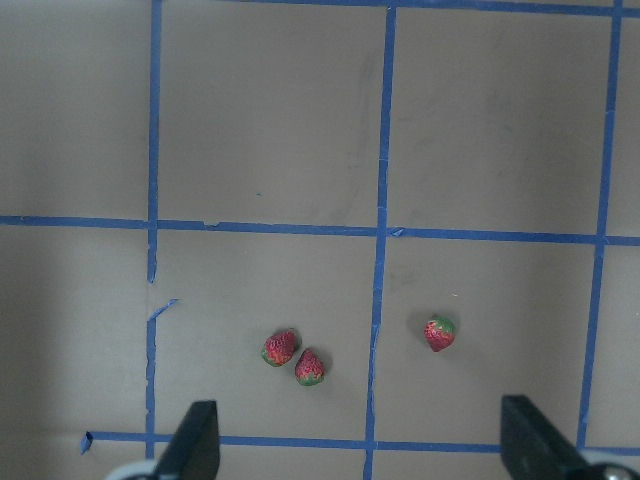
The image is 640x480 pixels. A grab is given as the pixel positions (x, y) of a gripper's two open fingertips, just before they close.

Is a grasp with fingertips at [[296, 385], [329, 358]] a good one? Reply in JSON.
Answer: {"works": true}

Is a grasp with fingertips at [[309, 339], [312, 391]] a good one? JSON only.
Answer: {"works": true}

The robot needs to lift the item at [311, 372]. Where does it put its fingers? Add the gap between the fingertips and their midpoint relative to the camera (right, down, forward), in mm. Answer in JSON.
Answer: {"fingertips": [[308, 400], [310, 330]], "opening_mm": 77, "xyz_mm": [-13, 134, 502]}

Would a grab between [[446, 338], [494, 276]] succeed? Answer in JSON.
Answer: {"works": false, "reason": "finger_hits_object"}

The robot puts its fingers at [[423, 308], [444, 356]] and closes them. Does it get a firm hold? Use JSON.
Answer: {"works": true}

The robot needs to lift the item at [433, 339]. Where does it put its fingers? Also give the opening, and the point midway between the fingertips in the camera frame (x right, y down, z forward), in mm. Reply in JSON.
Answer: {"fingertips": [[417, 349], [455, 312]], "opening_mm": 56, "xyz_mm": [124, 96, 499]}

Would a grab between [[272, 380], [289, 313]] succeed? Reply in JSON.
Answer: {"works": true}

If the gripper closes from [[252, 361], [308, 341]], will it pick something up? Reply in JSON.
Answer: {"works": true}

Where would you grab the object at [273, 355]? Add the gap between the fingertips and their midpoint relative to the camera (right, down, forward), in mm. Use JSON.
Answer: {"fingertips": [[255, 356], [303, 337]], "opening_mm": 55, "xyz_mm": [-45, 113, 499]}

